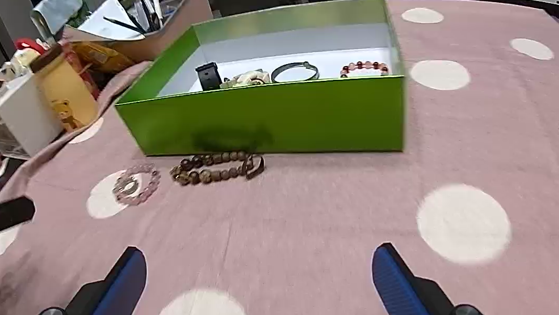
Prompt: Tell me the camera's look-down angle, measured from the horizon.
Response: 42 degrees.

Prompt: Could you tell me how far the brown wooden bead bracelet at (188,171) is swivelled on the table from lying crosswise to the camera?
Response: 4 degrees.

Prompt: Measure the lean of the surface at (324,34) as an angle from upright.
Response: 1 degree.

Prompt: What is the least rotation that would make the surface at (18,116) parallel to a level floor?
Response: 90 degrees.

